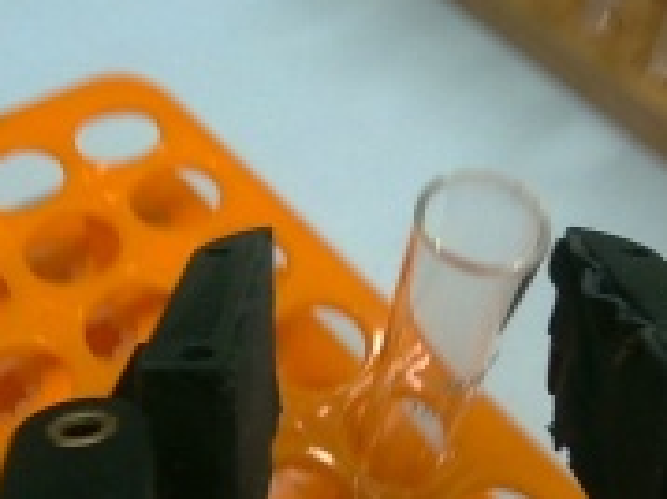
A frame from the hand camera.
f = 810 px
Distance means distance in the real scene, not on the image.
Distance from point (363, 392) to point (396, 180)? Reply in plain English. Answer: They're about 113 millimetres apart.
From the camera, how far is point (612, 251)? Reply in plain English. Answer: The camera is 94 millimetres from point (612, 251).
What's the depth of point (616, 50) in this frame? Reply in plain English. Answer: 264 millimetres from the camera.
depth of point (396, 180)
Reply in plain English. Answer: Approximately 239 millimetres.
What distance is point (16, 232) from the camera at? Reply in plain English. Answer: Approximately 154 millimetres.
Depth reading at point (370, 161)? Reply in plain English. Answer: 244 millimetres from the camera.
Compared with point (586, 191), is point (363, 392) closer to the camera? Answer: Yes.
